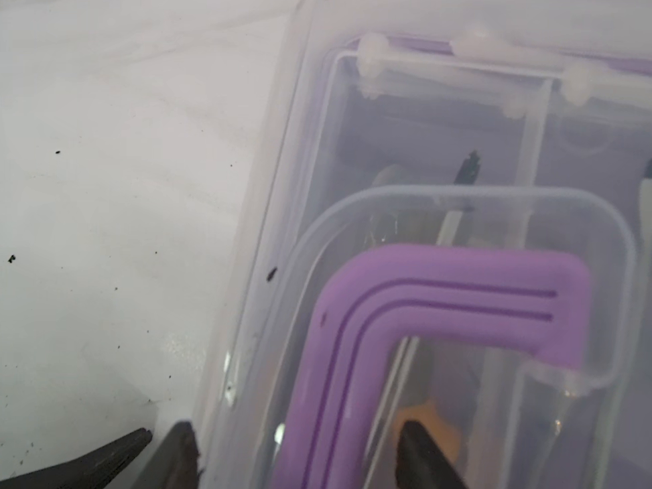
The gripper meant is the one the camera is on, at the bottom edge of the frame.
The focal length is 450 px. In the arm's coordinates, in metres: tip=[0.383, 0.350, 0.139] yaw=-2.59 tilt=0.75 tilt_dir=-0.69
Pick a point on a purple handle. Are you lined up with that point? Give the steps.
Purple handle: pixel (435, 303)
Where the gripper would land if lowered vertically: (294, 449)
Offset right in the image ≈ 0.032 m
Offset up in the image ≈ 0.029 m
Image right, in the arm's axes = (cos(yaw), sin(yaw)) = (cos(-2.59), sin(-2.59)) = (-0.852, -0.524)
Image up, in the arm's axes = (-sin(yaw), cos(yaw)) = (0.524, -0.852)
Move = offset right · image right + offset up · image up = 0.032 · (-0.852, -0.524) + 0.029 · (0.524, -0.852) = (-0.012, -0.041) m
New position = tip + move = (0.383, 0.350) + (-0.012, -0.041) = (0.371, 0.309) m
Distance to move = √((-0.012)² + (-0.041)²) = 0.043 m
Lined up (within 0.02 m)? 0.043 ≥ 0.02, so no
